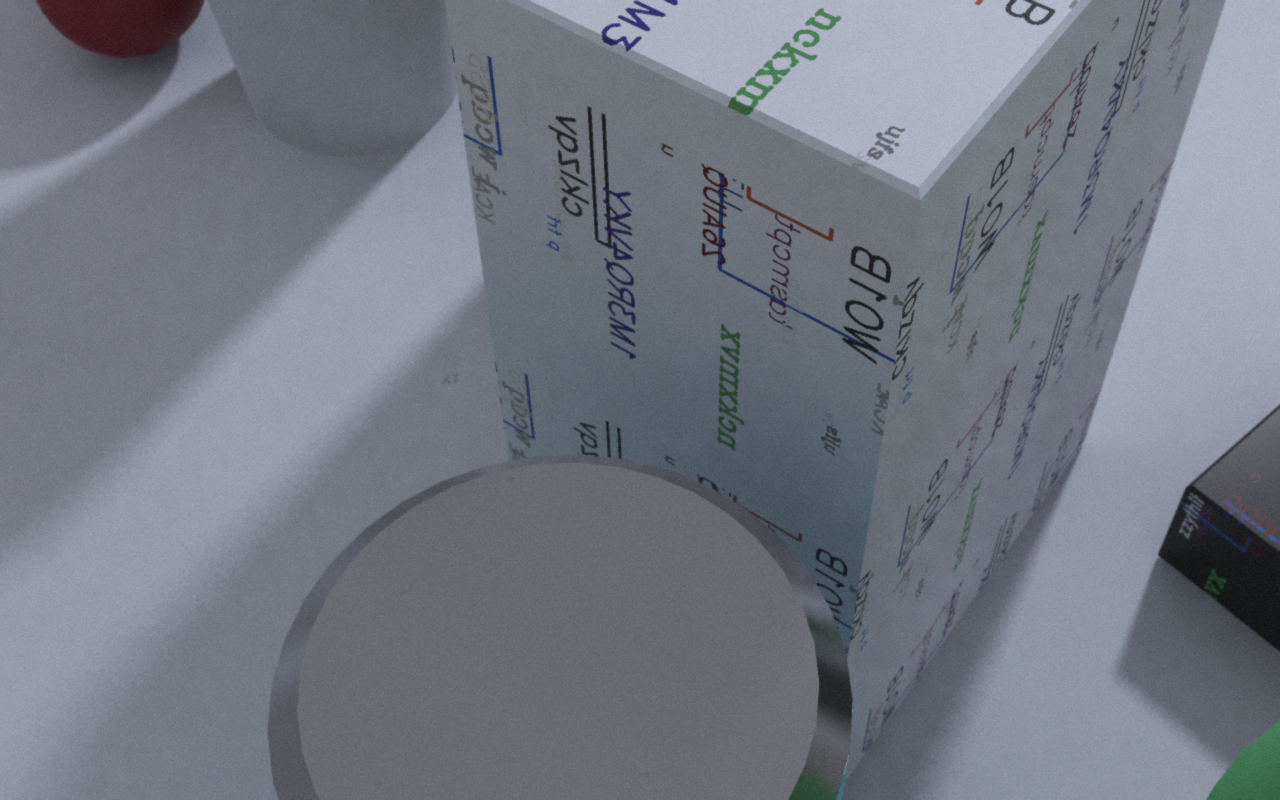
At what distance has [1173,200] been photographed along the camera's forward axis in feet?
1.31

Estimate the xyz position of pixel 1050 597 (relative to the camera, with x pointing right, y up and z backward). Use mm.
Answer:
(80, -39, -338)

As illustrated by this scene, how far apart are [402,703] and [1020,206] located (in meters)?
0.10

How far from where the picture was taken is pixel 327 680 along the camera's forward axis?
0.19 metres

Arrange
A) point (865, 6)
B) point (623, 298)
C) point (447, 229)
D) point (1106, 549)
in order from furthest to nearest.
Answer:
point (447, 229) → point (1106, 549) → point (623, 298) → point (865, 6)

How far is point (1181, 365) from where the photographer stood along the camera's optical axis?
1.219 feet

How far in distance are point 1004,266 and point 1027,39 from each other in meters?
0.04

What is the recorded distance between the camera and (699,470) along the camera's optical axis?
253 mm

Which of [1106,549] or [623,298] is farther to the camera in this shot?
[1106,549]

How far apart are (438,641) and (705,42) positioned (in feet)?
0.24

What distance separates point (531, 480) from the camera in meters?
0.21

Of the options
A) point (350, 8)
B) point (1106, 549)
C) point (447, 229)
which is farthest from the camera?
point (447, 229)

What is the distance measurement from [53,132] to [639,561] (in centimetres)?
27.4

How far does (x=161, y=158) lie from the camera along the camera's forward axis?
16.34 inches

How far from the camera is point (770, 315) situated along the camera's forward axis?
0.22 m

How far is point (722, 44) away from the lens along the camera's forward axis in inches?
7.81

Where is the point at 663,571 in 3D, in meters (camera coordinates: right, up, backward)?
(0.003, -0.020, -0.201)

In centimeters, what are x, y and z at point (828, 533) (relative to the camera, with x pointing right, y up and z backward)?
(2.6, -1.9, -24.3)

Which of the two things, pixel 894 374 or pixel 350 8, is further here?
pixel 350 8

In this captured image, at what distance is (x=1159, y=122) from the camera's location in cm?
26.9

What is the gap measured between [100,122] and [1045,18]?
0.29 m

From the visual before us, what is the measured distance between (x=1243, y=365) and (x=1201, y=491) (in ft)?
0.20

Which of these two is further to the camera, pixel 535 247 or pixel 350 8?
pixel 350 8
